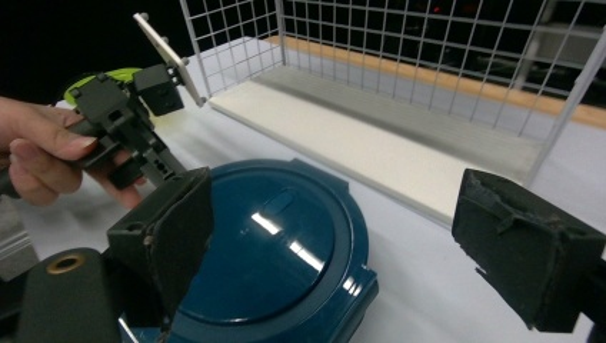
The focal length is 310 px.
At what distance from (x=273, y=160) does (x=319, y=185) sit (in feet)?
0.144

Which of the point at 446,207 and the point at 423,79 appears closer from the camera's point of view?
the point at 446,207

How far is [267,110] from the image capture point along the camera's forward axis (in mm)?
415

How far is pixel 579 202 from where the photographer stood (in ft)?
0.905

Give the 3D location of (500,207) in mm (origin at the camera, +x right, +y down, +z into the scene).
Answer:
(47, 9, 74)

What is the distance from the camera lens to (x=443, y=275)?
23.1 cm

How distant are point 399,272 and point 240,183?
0.449 ft

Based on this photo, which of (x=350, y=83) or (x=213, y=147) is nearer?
(x=213, y=147)

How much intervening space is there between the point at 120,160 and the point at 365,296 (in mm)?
205

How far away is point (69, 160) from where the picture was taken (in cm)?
23.8

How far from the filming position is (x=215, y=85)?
0.520 m

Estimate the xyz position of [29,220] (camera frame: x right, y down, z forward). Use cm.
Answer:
(-26.8, 4.9, 30.2)

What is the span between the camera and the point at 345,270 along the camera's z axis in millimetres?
168

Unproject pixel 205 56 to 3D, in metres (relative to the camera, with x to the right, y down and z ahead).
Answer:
(-0.198, -0.234, 0.631)

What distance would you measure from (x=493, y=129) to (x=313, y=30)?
389mm

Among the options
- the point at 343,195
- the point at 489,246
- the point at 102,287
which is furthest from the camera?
the point at 343,195

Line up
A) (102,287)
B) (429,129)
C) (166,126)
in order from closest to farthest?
(102,287)
(429,129)
(166,126)

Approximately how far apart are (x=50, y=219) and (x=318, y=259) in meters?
0.287

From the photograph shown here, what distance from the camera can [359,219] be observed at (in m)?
0.194

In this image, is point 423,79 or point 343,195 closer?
point 343,195

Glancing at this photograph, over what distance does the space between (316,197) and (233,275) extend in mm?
72

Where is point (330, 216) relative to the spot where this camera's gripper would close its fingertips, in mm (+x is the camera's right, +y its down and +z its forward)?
(9, 22, 84)

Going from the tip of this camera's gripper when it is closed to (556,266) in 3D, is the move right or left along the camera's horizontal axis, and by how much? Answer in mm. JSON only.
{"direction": "right", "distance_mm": 41}

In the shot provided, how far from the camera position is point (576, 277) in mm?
61

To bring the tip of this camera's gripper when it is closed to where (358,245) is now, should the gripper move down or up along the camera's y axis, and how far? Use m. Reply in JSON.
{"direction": "down", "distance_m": 0.036}

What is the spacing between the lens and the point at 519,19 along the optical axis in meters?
0.344

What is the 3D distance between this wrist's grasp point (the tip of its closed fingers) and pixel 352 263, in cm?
7.6
